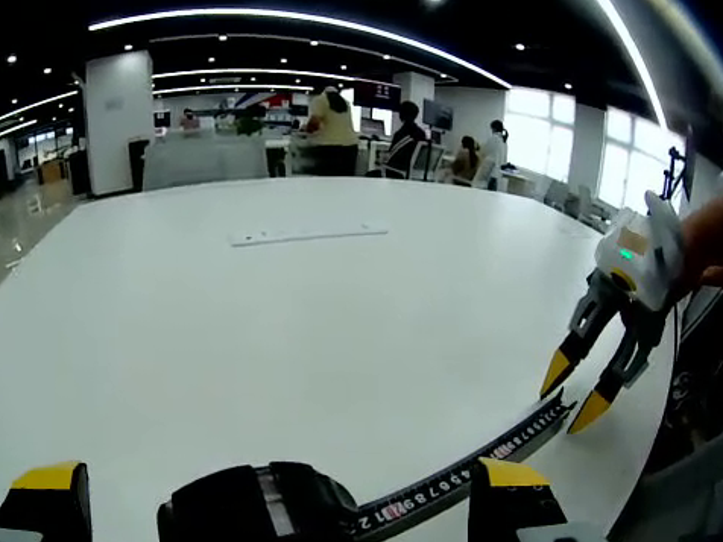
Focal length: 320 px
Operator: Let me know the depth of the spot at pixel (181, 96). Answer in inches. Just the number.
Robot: 192.7
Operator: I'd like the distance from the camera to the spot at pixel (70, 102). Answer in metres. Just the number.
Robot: 3.479
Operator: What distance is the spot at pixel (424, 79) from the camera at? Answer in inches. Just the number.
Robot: 239.8
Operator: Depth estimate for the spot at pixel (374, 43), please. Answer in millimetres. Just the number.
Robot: 4629
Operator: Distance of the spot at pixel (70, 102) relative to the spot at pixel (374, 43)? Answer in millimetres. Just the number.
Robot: 5582
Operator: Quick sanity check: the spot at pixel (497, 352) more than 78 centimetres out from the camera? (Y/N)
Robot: N.
